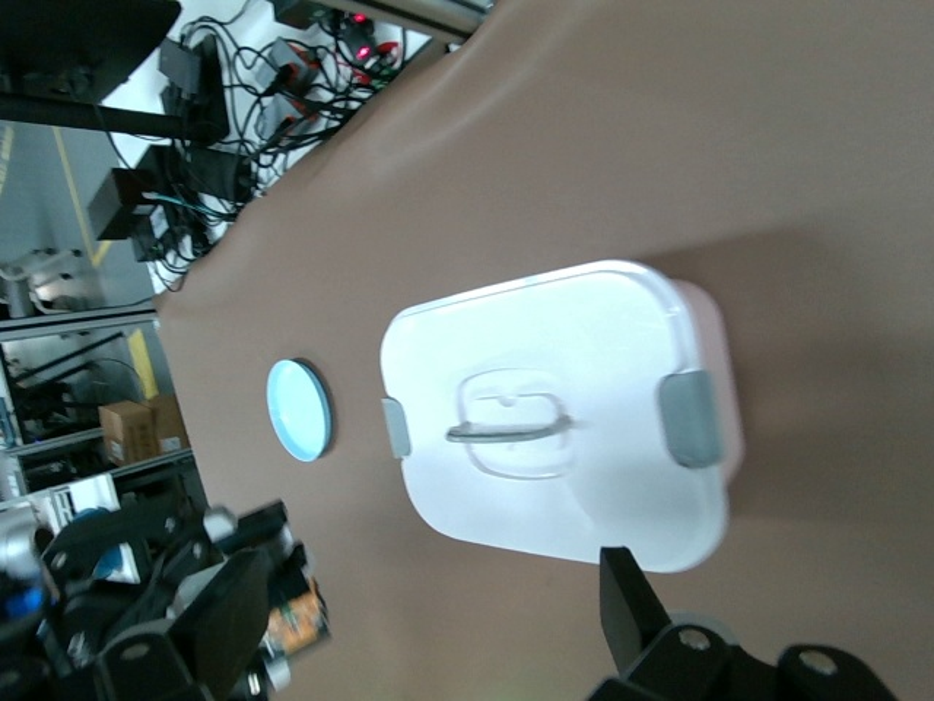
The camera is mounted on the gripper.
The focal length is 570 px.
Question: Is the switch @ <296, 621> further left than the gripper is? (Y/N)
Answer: Y

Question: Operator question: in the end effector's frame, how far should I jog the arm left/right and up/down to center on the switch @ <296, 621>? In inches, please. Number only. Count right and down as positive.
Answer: (-3.1, 3.7)

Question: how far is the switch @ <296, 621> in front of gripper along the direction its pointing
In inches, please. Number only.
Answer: 4.7

